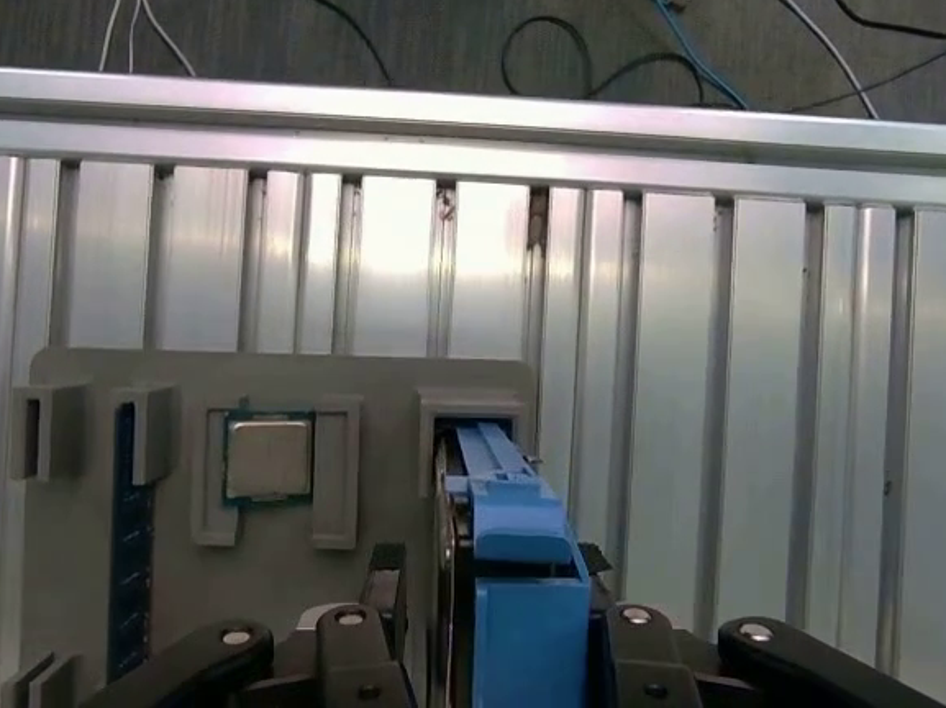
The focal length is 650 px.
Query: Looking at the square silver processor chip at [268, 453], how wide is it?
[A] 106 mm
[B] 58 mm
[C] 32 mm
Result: [C] 32 mm
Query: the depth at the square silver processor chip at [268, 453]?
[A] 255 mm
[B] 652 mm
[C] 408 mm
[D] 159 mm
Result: [A] 255 mm
